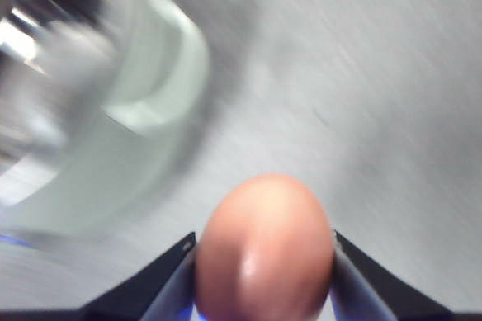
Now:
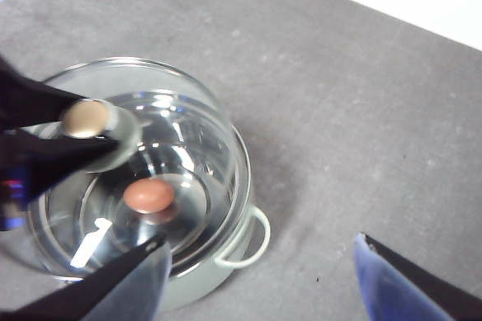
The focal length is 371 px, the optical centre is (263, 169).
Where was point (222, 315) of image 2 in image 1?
[199, 206]
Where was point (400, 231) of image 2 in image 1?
[433, 10]
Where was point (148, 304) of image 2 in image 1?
on the gripper
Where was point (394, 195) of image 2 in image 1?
out of view
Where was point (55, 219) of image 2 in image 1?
out of view
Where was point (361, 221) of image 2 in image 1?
[368, 15]
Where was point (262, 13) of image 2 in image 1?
out of view
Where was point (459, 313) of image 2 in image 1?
on the gripper
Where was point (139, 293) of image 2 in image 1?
on the gripper
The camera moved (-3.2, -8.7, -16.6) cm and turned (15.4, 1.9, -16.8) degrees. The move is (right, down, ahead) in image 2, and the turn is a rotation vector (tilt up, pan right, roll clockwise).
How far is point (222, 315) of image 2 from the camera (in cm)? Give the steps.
Same point in image 1: (199, 206)
Lens distortion: small
With the camera's turn undone = (199, 206) rotated by (-15.4, -1.9, 16.8) degrees = (159, 287)
Parallax in x = 159 - 222 = -63 px
Pixels from centre = 159 - 263 = -104 px
Depth = (focal length × move right - pixels from centre × move ahead) / parallax = (371 × (-3.2) - (-104) × (-16.6)) / (-63) = (-1187.2 - 1726.4) / (-63) = -2913.6 / (-63) = 46.2 cm
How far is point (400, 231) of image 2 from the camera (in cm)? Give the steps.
Same point in image 1: (433, 10)
Lens distortion: small
With the camera's turn undone = (433, 10) rotated by (-15.4, -1.9, 16.8) degrees = (431, 167)
Parallax in y = 167 - 231 = -64 px
Pixels from centre = 167 - 169 = -2 px
Depth = (focal length × move down - pixels from centre × move ahead) / parallax = (371 × (-8.7) - (-2) × (-16.6)) / (-64) = (-3227.7 - 33.2) / (-64) = -3260.9 / (-64) = 51.0 cm
